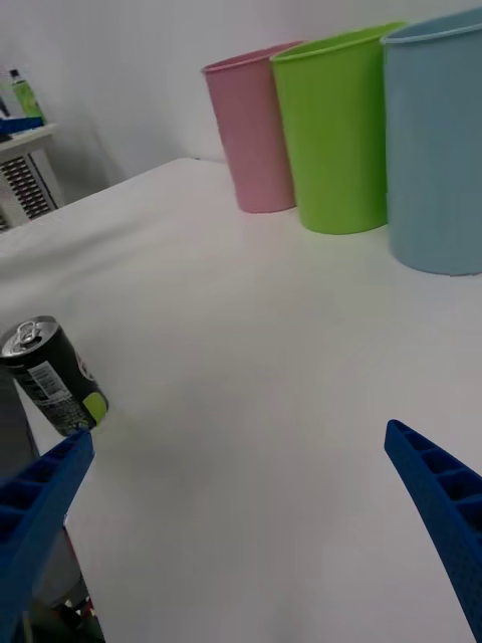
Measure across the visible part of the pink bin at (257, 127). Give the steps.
Real size ≈ 26.8 cm
Edges: (250, 52), (292, 207)
Apparent size = √((292 − 250)² + (207 − 52)²) = 161 px
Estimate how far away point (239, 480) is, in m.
0.29
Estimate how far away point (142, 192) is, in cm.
94.1
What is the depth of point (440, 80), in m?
0.33
